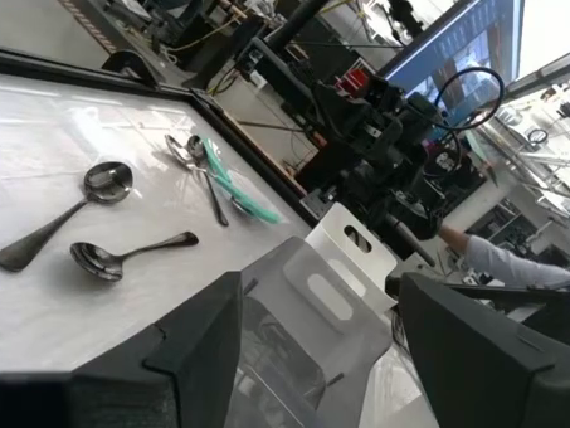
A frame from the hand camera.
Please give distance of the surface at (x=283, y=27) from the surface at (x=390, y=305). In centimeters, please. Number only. 92.2
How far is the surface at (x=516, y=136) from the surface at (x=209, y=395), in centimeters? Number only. 466.2
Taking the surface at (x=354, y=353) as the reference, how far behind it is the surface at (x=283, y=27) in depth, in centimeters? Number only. 69.8
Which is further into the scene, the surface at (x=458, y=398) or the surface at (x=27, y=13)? surface at (x=27, y=13)
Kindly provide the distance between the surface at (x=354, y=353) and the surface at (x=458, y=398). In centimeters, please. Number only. 38.9
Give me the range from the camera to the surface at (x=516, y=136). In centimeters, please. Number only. 403.5
